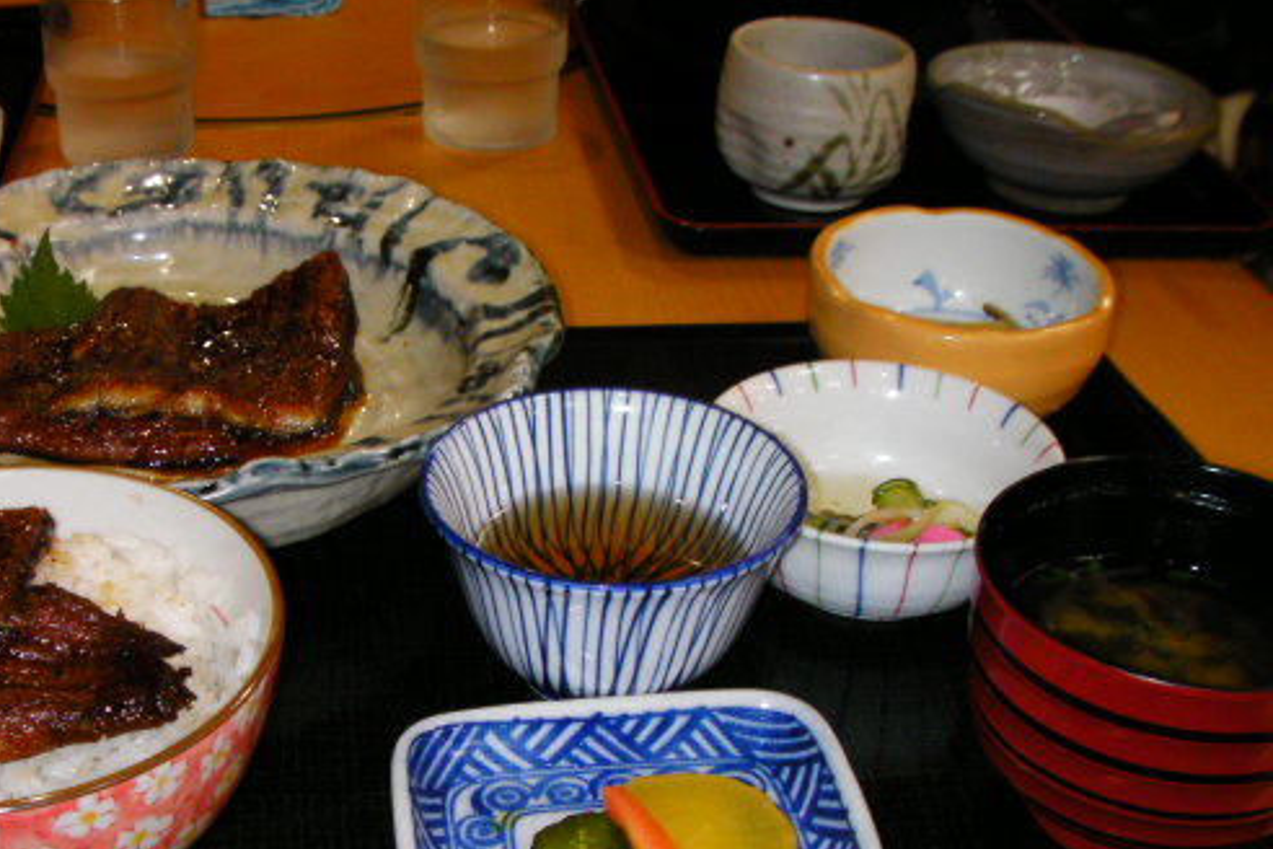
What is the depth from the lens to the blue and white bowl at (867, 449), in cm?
58.6
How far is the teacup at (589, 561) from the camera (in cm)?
54.0
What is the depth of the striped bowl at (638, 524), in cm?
54.0
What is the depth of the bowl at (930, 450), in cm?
58.6
